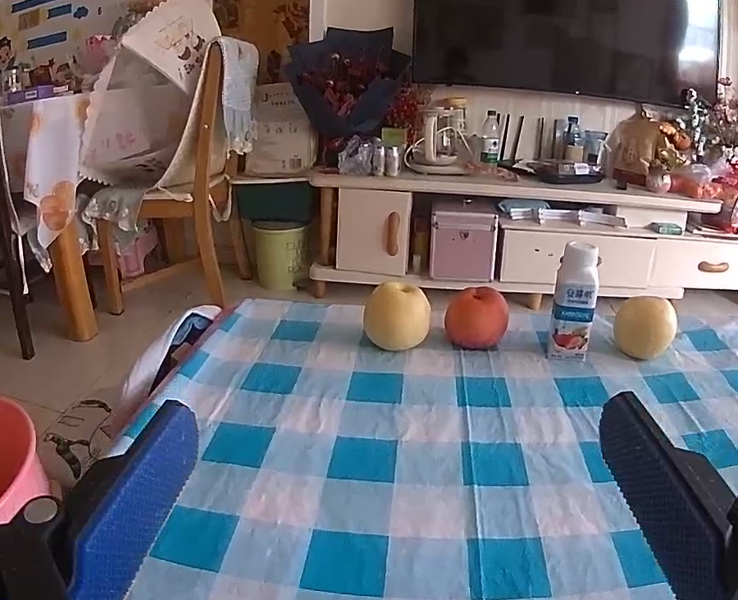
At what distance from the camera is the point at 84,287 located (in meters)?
1.429

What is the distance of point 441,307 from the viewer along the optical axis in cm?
170.7

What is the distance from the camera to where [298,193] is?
170.9 cm

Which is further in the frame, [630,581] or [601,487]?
[601,487]

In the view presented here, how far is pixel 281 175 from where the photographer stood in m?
1.706

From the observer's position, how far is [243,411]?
473 mm

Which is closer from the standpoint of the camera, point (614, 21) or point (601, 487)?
point (601, 487)

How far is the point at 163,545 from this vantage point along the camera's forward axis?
0.313 metres

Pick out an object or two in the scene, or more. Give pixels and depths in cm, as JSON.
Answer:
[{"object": "yellow fruit", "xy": [398, 317], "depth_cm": 55.8}, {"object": "TV cabinet", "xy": [537, 235], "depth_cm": 156.7}, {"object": "white drink bottle", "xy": [571, 309], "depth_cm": 53.3}, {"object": "red apple", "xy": [477, 317], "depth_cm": 56.6}, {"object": "blue-checked table", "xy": [406, 506], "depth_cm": 36.4}]

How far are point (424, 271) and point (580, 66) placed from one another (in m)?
0.949

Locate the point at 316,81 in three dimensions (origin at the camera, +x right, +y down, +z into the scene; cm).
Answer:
(-18.1, -72.4, 156.3)

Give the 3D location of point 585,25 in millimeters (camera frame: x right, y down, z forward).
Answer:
(780, -984, 1501)

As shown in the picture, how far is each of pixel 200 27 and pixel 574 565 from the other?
1.606 m

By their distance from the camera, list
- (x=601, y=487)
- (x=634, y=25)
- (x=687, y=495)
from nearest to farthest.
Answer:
(x=687, y=495) → (x=601, y=487) → (x=634, y=25)

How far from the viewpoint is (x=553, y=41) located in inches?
60.93

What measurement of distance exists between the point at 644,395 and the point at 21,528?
551 mm

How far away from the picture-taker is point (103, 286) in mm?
1684

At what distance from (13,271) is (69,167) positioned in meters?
0.355
